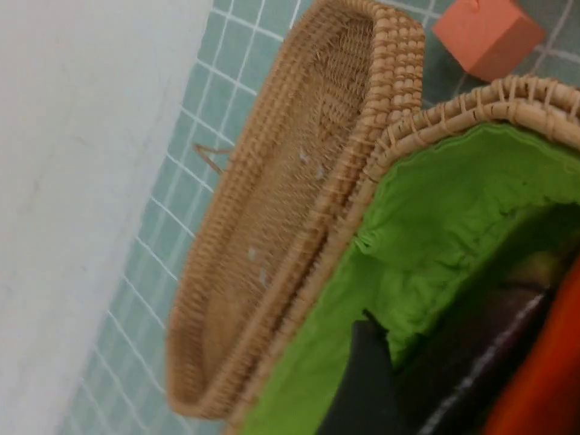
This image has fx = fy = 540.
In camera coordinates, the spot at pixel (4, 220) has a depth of 47.8cm.
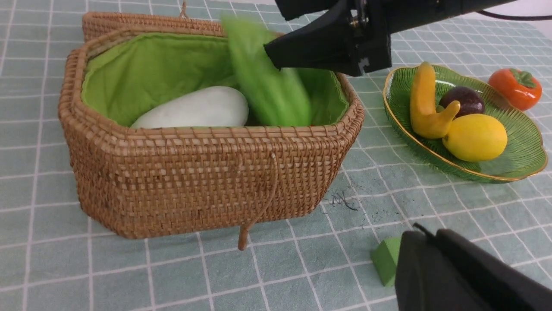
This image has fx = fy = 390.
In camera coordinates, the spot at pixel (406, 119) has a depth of 59.7cm.
